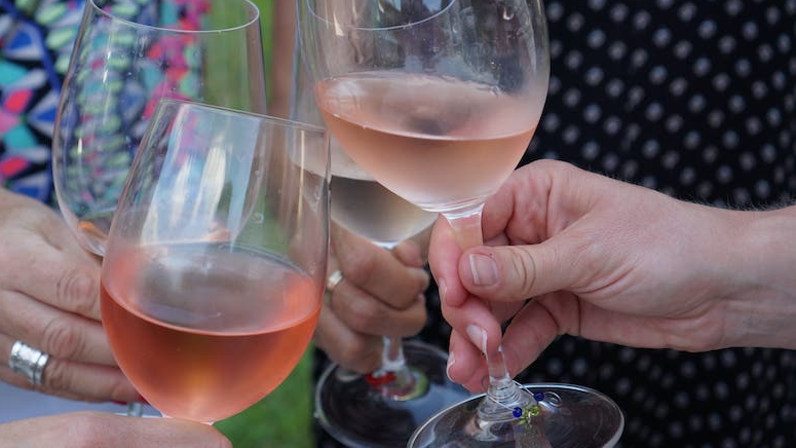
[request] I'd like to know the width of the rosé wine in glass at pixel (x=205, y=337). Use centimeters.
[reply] 7.2 centimeters
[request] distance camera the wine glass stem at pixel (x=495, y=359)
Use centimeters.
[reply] 59.8 centimeters
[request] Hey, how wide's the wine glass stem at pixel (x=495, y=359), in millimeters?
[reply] 7 millimeters
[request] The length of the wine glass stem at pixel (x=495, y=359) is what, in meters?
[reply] 0.084 meters
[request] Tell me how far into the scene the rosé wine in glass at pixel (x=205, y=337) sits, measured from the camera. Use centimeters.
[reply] 50.6 centimeters
